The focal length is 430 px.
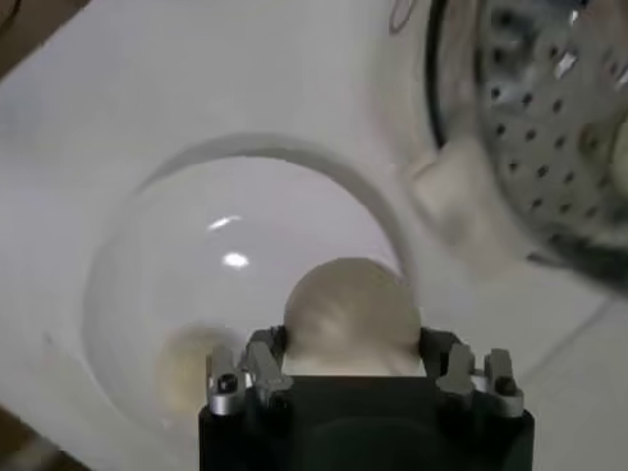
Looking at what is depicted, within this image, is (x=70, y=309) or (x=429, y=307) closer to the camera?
(x=70, y=309)

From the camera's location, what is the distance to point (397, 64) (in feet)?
1.279

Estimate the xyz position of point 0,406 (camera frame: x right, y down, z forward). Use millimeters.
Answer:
(-284, 155, 393)

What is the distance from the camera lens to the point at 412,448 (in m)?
0.126

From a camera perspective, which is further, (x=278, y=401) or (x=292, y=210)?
(x=292, y=210)

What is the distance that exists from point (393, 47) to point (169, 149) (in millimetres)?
221

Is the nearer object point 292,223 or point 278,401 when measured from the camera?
point 278,401

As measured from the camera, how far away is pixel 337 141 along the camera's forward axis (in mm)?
393

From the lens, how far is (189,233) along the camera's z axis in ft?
1.261

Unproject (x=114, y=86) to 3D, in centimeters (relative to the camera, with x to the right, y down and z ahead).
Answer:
(-16.6, -12.4, 36.1)

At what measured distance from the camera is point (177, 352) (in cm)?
40.3

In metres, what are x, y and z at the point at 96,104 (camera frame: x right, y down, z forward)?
(-0.181, -0.109, 0.362)

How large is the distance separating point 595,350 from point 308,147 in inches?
15.76

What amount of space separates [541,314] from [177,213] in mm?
393

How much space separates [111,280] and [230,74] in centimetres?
20.9

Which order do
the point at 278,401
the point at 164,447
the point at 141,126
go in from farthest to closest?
the point at 164,447 → the point at 141,126 → the point at 278,401

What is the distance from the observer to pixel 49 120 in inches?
14.11

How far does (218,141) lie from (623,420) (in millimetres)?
564

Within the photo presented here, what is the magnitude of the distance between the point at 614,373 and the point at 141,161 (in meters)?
0.562

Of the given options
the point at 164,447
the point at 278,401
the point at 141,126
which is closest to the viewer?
the point at 278,401

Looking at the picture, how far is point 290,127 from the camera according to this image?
386mm

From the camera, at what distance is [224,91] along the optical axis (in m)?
0.374

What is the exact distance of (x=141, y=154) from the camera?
37.2 centimetres
